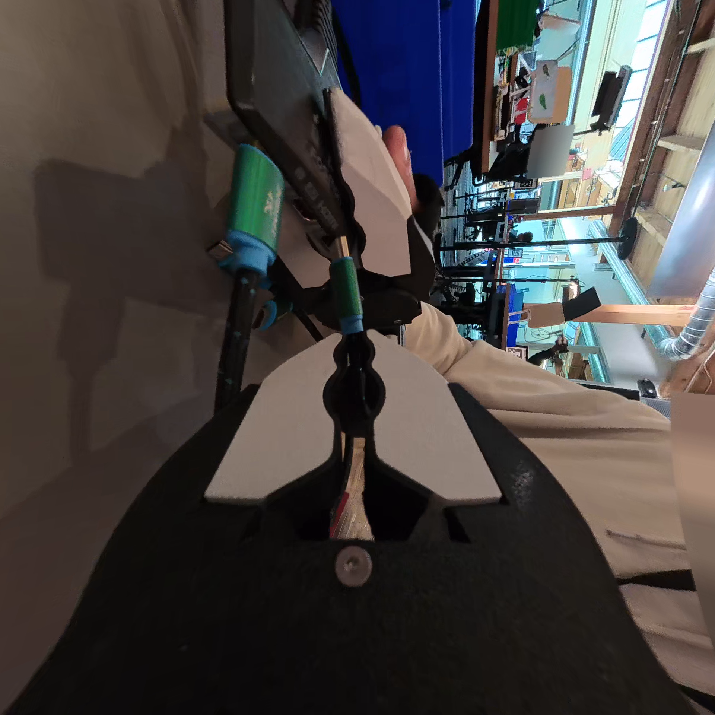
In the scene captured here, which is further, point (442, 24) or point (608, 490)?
point (442, 24)

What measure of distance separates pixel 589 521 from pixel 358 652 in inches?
13.48

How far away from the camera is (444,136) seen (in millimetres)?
403

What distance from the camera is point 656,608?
23.8 centimetres

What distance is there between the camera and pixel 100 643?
4.4 cm

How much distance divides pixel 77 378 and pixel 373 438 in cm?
13.1

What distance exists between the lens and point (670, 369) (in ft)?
12.399

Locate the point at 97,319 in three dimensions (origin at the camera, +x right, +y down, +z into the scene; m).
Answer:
(-0.113, -0.016, 0.130)

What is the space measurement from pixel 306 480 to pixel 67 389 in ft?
0.401

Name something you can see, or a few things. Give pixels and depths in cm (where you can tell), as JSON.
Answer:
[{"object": "cable", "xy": [354, 371]}, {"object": "switch", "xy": [278, 127], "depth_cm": 8.9}]

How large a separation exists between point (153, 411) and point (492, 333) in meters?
2.386

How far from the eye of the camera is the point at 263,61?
0.081 m

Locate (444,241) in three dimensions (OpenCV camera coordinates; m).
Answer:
(1.213, -1.607, 4.168)

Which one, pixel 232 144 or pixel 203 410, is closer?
pixel 232 144

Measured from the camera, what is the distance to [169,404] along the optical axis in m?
0.163

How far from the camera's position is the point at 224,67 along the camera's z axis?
0.076m

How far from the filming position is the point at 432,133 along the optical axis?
242 millimetres

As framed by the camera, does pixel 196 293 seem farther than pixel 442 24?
No
